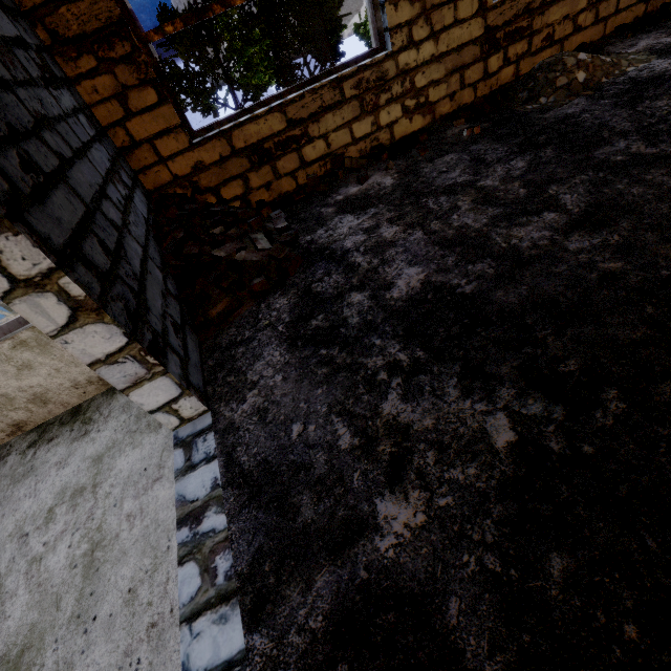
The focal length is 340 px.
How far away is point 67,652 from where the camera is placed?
1.66 meters

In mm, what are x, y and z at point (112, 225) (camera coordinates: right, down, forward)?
(-1676, -824, 2523)

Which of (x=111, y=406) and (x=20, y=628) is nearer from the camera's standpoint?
(x=20, y=628)

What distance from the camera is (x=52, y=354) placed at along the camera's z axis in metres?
2.71

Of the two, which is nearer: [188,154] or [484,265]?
[484,265]

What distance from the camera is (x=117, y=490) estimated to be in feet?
7.38

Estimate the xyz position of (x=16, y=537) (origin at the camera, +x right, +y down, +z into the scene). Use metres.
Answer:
(-2.13, 1.35, 2.24)

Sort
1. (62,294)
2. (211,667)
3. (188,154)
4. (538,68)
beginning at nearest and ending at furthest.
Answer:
(211,667) < (62,294) < (188,154) < (538,68)

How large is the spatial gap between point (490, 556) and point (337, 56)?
28.2 meters

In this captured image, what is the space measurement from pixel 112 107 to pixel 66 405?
3.26 m

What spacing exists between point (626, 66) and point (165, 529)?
7.14 m

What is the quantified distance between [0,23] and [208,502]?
374 cm

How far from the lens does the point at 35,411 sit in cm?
292

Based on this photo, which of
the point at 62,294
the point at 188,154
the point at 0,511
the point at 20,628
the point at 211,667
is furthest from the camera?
the point at 188,154

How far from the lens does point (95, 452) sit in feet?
8.38

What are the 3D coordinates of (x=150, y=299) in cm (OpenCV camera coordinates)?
(-137, -27, 248)

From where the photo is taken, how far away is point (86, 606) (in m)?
1.79

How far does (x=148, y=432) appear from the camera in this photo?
2529mm

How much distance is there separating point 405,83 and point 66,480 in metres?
5.97

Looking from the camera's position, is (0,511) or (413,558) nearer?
(413,558)

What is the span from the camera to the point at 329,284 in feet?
10.2

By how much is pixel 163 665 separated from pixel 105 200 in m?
2.98

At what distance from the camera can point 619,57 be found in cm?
474
